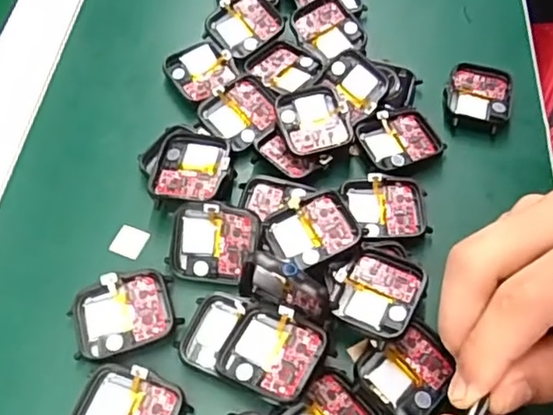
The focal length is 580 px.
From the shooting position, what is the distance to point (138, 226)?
0.308 metres

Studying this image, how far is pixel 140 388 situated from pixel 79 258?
78 mm

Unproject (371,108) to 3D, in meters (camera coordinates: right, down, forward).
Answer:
(0.053, -0.055, 0.323)

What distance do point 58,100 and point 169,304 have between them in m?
0.146

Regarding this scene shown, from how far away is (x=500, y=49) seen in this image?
357 millimetres

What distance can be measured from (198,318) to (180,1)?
0.234 m

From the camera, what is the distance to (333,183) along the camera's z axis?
317 millimetres

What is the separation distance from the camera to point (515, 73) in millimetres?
345

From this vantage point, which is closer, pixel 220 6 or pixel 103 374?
pixel 103 374

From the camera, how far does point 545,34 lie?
89.0cm

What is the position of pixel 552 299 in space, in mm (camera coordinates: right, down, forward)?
(95, 31, 195)

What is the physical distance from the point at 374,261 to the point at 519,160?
11.4 cm

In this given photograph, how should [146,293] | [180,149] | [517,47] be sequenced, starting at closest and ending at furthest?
1. [146,293]
2. [180,149]
3. [517,47]

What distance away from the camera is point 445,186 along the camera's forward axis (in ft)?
1.037

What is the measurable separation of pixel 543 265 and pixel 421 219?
9.9 cm

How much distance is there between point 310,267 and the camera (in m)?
0.270

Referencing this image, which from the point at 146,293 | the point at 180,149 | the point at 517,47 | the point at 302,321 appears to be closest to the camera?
the point at 302,321

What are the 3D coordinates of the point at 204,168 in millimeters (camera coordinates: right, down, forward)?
(-37, -20, 304)

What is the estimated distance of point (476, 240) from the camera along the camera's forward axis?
8.62 inches

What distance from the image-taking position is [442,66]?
0.350 m

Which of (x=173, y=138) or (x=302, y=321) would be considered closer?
(x=302, y=321)

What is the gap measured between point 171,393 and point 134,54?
0.222 m

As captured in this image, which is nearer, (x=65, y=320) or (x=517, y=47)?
(x=65, y=320)
